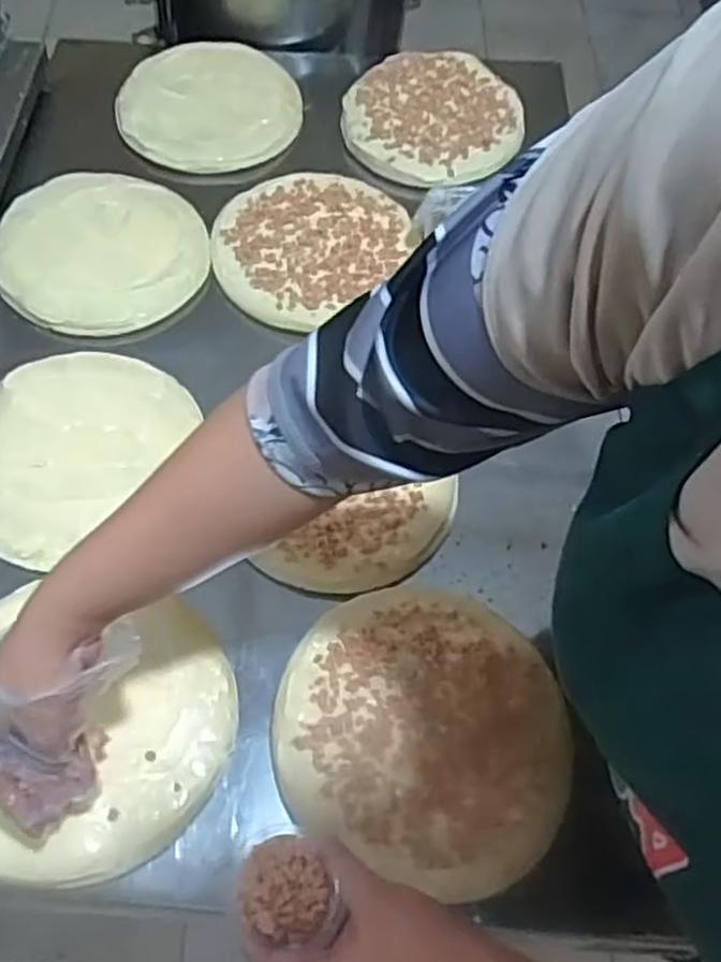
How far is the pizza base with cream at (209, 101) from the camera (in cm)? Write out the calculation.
Edge pixels: (114, 108), (303, 108)
Physical size ≈ 20.8 cm
Apparent size = 303 - 114 = 189 px
Focal length ≈ 770 px
Depth = focal length · physical size / apparent size = 770 · 20.8 / 189 = 84.7 cm
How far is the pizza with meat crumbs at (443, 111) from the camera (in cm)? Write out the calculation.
Edge pixels: (340, 119), (525, 119)
Physical size ≈ 20.2 cm
Apparent size = 525 - 340 = 185 px
Depth = focal length · physical size / apparent size = 770 · 20.2 / 185 = 84.1 cm
